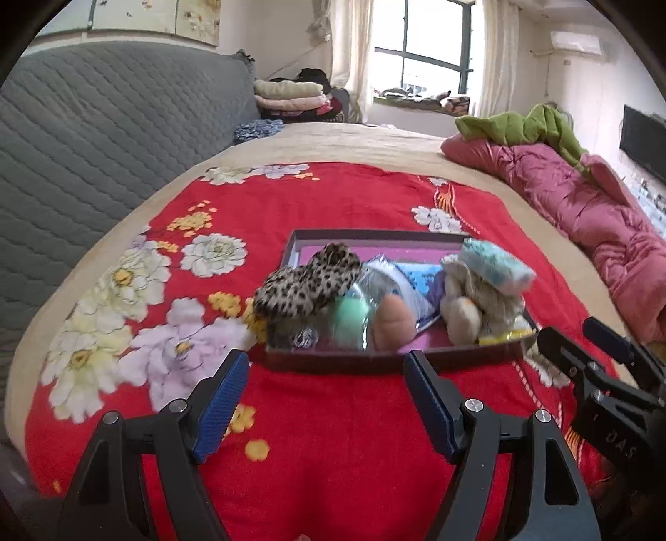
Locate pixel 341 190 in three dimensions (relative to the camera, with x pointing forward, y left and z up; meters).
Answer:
(0.539, -0.028, 0.208)

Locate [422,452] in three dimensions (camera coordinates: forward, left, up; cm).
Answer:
(17.3, -7.9, -14.1)

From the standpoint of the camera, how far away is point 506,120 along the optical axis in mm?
723

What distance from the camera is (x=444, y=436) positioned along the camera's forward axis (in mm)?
67

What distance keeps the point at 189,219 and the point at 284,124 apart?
1.43 meters

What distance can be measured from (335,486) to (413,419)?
90mm

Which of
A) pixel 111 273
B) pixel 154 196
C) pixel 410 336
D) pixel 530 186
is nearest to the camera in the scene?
pixel 410 336

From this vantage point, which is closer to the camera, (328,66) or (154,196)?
(154,196)

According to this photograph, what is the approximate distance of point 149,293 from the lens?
0.28 meters

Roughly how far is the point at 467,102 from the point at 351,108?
4.556 ft

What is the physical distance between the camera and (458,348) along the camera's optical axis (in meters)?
0.21

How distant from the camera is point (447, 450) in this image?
63 mm

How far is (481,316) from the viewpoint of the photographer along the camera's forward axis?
0.23 m

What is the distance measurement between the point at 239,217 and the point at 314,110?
5.053 feet

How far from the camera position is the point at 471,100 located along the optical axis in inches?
79.84

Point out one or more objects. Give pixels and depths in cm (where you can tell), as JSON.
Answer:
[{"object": "pink quilt", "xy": [583, 200]}, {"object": "grey quilted headboard", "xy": [104, 137]}, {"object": "red floral blanket", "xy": [333, 437], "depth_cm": 18.5}]

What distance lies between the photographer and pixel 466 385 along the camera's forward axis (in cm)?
21.7

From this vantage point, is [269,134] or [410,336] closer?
[410,336]
